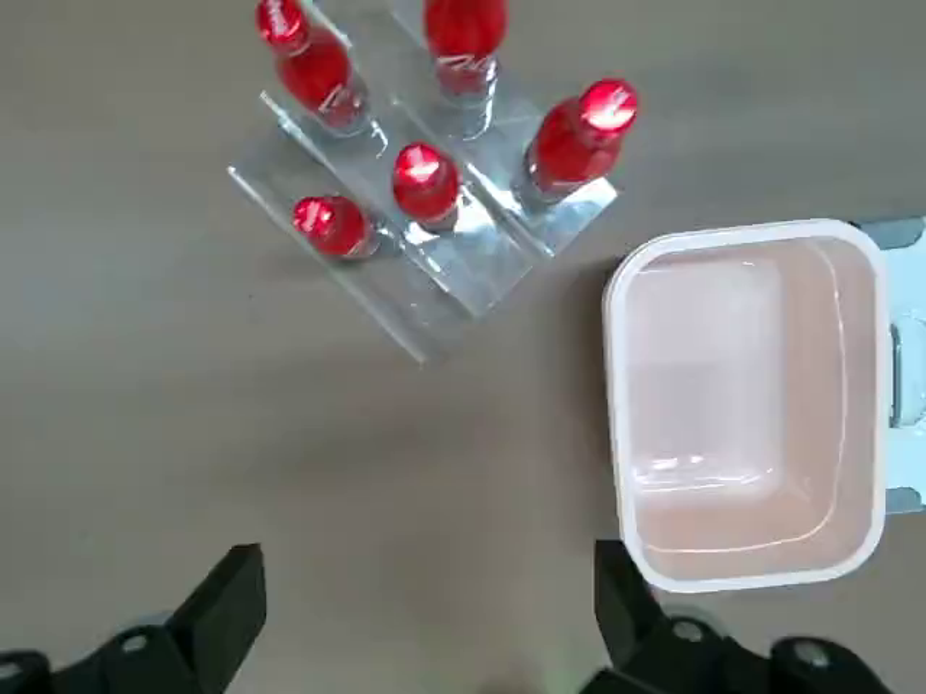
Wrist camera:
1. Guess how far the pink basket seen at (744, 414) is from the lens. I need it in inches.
about 25.0 inches
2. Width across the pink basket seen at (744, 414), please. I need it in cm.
about 25.5 centimeters
